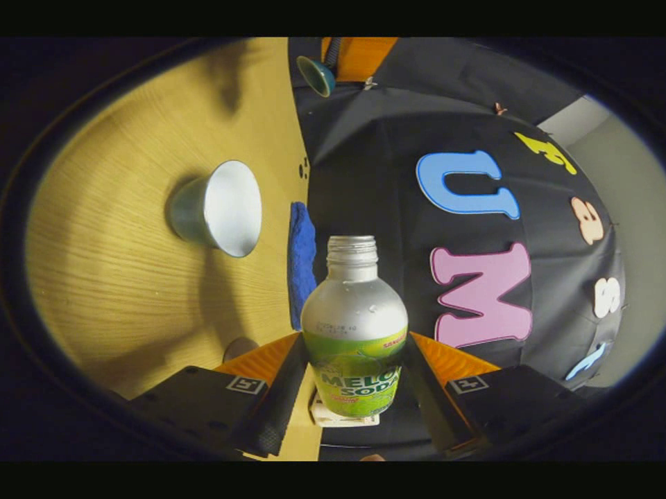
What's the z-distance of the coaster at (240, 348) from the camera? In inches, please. 7 inches
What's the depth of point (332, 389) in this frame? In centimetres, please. 11 centimetres
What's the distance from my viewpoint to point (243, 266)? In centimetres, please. 22 centimetres
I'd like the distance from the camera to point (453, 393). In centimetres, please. 5 centimetres
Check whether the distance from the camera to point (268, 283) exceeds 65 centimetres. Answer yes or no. no
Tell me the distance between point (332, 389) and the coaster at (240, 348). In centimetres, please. 11 centimetres
